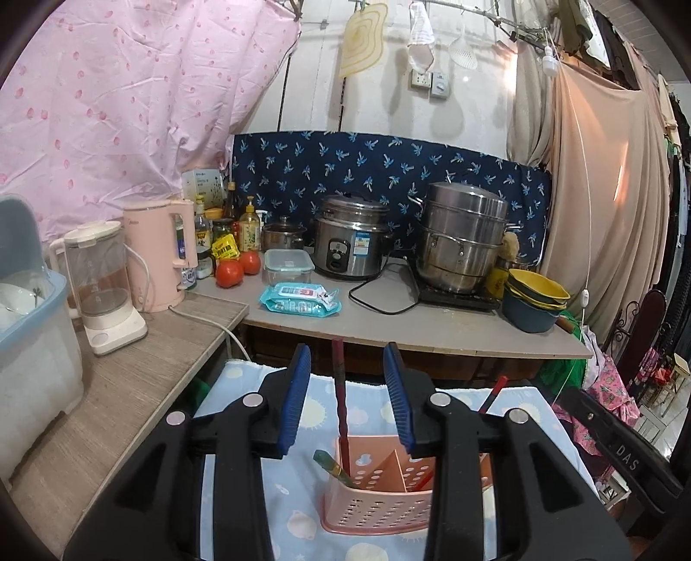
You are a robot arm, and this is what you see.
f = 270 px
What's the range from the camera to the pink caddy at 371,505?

approx. 16.6 cm

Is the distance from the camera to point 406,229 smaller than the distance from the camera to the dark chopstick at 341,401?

no

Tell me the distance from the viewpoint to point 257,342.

approx. 72.8 cm

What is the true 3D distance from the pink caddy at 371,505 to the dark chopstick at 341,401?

approx. 10.3 cm

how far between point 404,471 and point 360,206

approx. 72.1 cm

